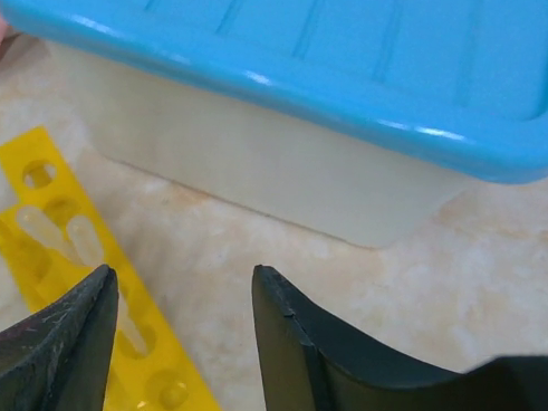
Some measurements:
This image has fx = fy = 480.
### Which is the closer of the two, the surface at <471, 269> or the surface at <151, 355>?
the surface at <151, 355>

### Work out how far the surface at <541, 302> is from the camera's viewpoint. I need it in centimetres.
41.9 cm

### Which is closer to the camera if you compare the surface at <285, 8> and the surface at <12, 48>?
the surface at <285, 8>

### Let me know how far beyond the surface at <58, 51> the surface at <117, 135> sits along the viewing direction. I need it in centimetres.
7.6 cm

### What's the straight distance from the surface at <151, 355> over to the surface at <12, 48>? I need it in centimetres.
35.6 cm

